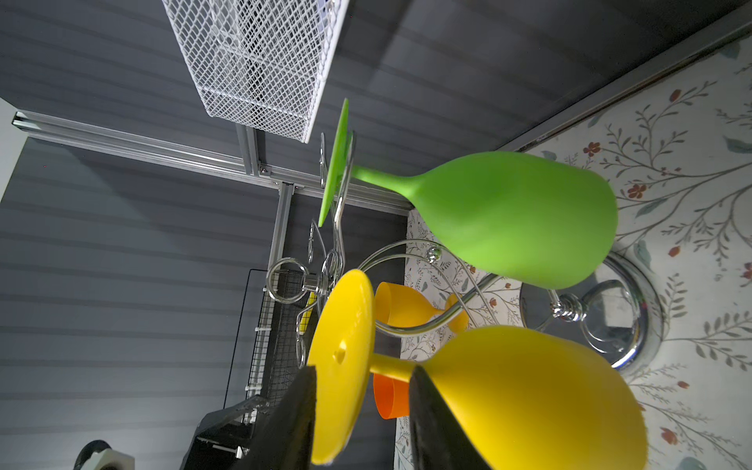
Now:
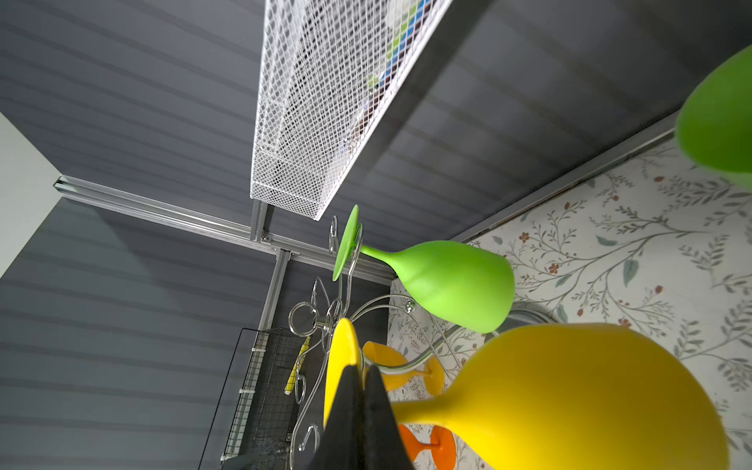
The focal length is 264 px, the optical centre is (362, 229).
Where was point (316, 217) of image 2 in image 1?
[304, 139]
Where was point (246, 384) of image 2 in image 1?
[262, 322]
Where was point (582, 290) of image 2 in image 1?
[684, 220]
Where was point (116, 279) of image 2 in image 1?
[109, 225]
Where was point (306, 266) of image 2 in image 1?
[313, 200]
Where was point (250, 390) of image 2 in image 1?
[266, 328]
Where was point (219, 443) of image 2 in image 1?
[242, 375]
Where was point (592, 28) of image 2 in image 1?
out of view
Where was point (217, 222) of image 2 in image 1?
[206, 155]
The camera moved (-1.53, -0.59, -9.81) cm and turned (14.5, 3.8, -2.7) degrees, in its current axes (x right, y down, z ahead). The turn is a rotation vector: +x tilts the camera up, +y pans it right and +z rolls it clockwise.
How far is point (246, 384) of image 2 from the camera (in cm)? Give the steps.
In image 1: (262, 322)
Lens distortion: small, but non-square pixels can throw off triangulation
Depth by eye ≈ 65.3 cm
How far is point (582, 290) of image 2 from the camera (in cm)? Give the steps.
In image 1: (684, 220)
Lens distortion: small
Corrected for the turn = (684, 220) rotated by (-14.5, -3.8, 2.7) degrees = (651, 300)
Shift in x = 651 - 582 = 69 px
Pixels from centre = 651 - 362 = 289 px
Depth = (focal length · move right - pixels from centre · move ahead) / shift = (264 · (-1.53) - 289 · (-9.81)) / 69 = (-403.92 - (-2835.09)) / 69 = 2431.17 / 69 = 35.2 cm
